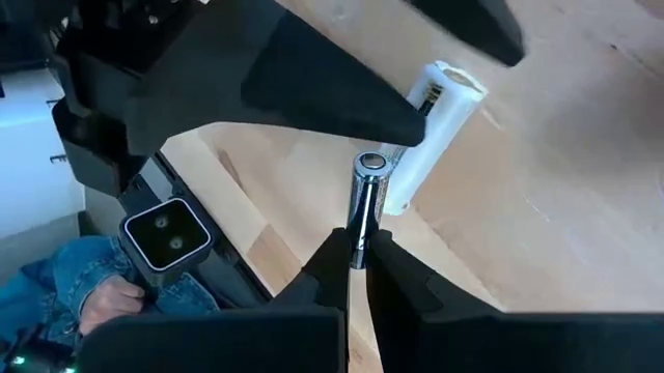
Which is farther out, the point at column 398, row 152 or the point at column 370, row 170? The point at column 398, row 152.
Does the gap between the lens and the silver battery near column 365, row 202 exceed 4.1 cm? Yes.
How far apart, point to point, are the point at column 208, row 113 and the silver battery near column 365, row 202? Around 4.8 cm.
Which object, the point at column 208, row 113 or the point at column 216, row 132, has more distance to the camera? The point at column 216, row 132.
For the log: distance between the point at column 356, row 344 and the point at column 370, row 170? Around 14.5 cm.
Identify whichever of the point at column 388, row 26 and the point at column 356, row 344 lies farther from the camera. The point at column 356, row 344.
